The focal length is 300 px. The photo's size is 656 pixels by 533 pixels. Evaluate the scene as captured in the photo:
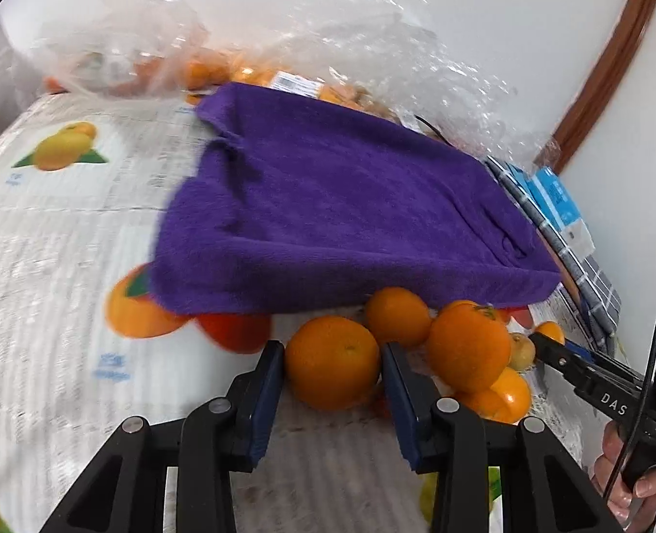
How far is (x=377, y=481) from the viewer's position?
0.10 metres

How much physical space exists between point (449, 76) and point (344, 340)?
1.577 feet

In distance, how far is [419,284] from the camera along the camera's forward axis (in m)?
0.16

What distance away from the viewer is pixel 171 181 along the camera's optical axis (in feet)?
0.56

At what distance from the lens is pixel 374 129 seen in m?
0.30

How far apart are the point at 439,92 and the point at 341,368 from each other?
473 mm

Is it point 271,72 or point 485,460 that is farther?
point 271,72

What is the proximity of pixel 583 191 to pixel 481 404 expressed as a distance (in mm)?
724

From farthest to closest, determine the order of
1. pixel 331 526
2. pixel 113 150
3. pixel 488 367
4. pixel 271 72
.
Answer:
1. pixel 271 72
2. pixel 113 150
3. pixel 488 367
4. pixel 331 526

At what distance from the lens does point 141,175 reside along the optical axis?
0.542 ft

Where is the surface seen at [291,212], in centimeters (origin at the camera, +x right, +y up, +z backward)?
(-2.4, 3.5, -18.7)

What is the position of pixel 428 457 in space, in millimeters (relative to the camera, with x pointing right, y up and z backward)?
(26, -49, -62)

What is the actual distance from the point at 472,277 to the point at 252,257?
0.13 m

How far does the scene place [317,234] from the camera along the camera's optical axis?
0.602 ft

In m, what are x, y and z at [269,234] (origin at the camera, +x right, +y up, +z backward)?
(-0.033, 0.018, -0.166)

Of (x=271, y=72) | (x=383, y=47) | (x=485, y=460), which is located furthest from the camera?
(x=383, y=47)

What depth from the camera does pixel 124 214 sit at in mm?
142

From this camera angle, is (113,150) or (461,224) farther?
(461,224)

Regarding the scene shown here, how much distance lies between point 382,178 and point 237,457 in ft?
0.84

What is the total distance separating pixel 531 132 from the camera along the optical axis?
0.53 meters

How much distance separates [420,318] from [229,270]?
0.09 m

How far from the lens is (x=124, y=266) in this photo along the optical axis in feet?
0.41
